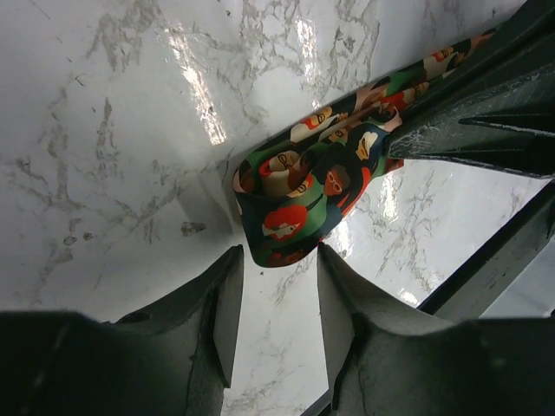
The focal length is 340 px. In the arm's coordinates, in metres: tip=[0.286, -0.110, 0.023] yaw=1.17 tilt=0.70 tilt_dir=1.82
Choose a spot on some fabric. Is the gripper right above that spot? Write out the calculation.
Fabric: at (296, 186)
Going straight down, the gripper lands at: (278, 251)
Gap right in the picture ≈ 0.006 m
Gap up in the picture ≈ 0.031 m
Picture right, in the arm's axes = (cos(yaw), sin(yaw)) = (cos(1.17), sin(1.17)) = (0.390, 0.921)
Picture up, in the arm's axes = (-sin(yaw), cos(yaw)) = (-0.921, 0.390)
Move = gap right × picture right + gap up × picture up = 0.006 × (0.390, 0.921) + 0.031 × (-0.921, 0.390) = (-0.026, 0.018) m
New position = tip + move = (0.286, -0.110) + (-0.026, 0.018) = (0.260, -0.092) m
Length of the move = √((-0.026)² + 0.018²) = 0.032 m
Lined up (within 0.02 m)? 0.032 ≥ 0.02, so no
